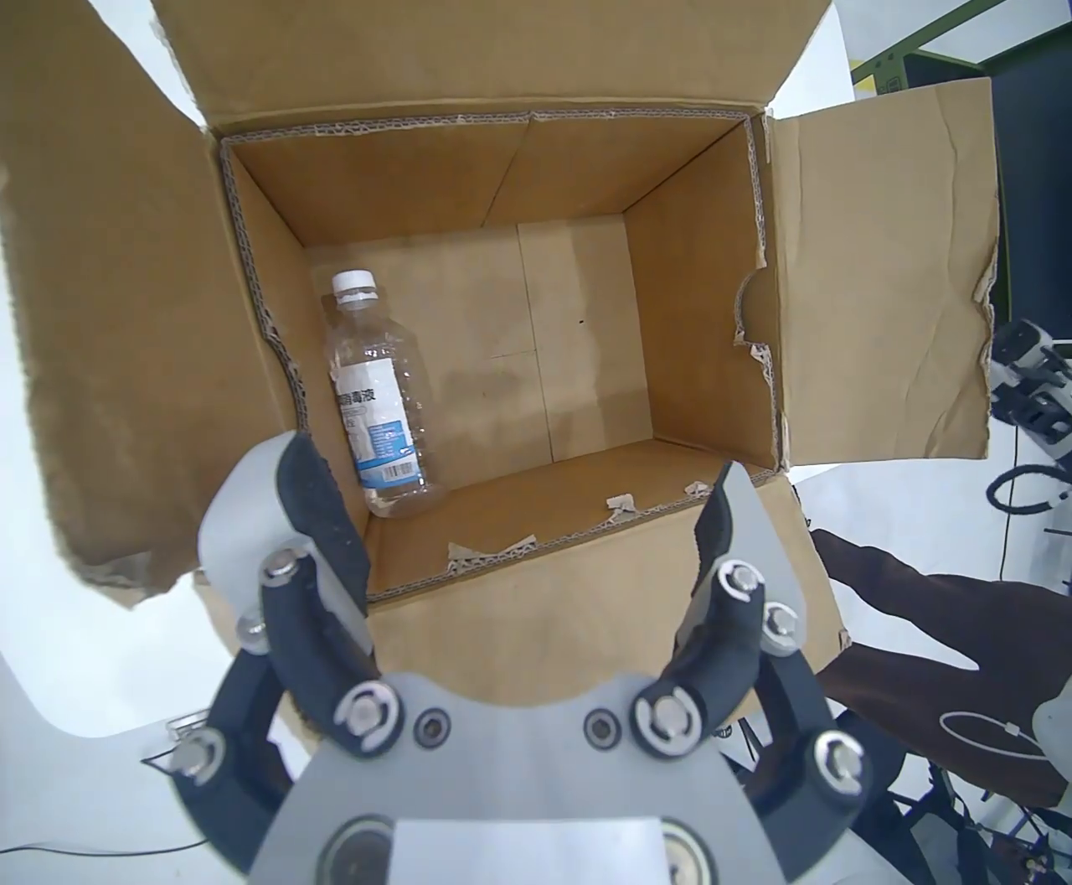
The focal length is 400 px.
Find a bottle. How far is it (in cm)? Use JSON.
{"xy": [378, 370], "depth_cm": 28.5}
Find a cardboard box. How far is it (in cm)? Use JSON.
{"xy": [638, 287], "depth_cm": 38.3}
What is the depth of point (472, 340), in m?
0.36
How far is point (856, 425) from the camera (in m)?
0.26
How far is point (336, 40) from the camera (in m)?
0.14
